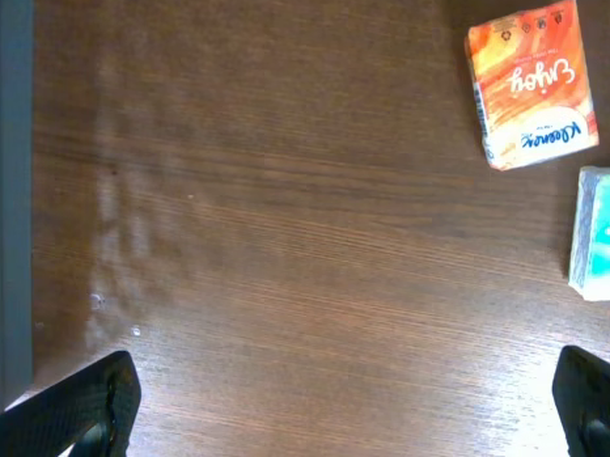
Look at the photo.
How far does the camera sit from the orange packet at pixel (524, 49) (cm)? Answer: The distance between the lens and the orange packet at pixel (524, 49) is 21 cm.
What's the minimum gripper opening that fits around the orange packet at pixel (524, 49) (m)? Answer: The orange packet at pixel (524, 49) is approximately 0.05 m in width.
